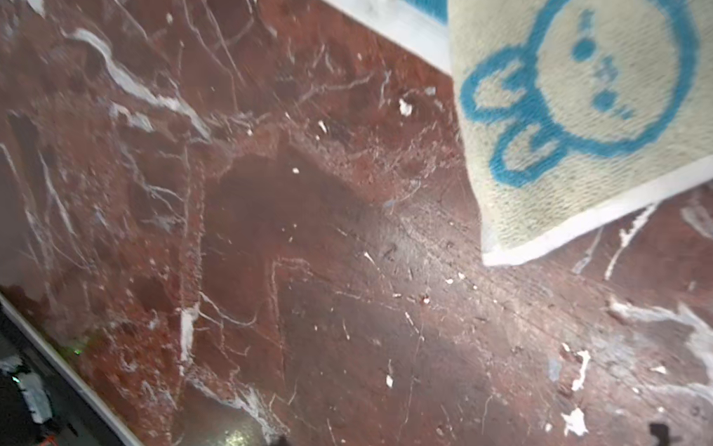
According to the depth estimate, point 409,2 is 167 mm from the camera.
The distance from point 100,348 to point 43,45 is 187 mm.
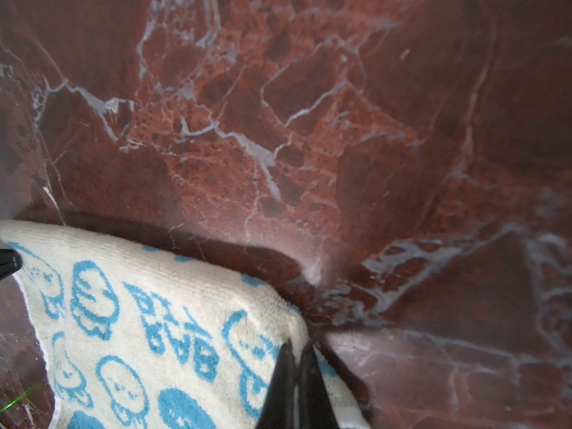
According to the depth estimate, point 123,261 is 128 mm from the camera.
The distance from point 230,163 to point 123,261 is 80 mm.
